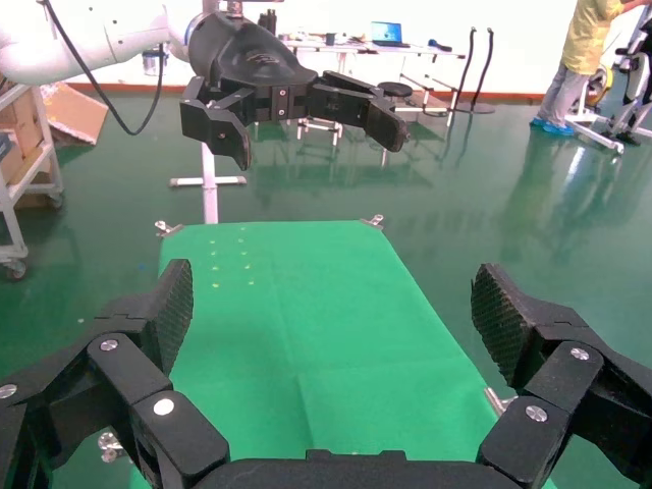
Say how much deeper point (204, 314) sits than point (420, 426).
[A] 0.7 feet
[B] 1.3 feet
A

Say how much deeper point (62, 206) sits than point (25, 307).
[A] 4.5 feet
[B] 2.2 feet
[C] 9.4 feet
B

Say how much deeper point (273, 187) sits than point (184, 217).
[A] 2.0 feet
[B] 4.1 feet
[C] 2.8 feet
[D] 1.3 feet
A

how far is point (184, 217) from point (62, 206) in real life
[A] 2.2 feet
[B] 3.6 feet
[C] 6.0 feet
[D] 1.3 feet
A

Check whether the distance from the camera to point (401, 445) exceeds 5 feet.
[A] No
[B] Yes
A

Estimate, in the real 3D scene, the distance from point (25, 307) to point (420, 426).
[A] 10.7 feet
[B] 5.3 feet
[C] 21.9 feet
B

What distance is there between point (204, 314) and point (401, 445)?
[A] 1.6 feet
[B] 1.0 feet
A

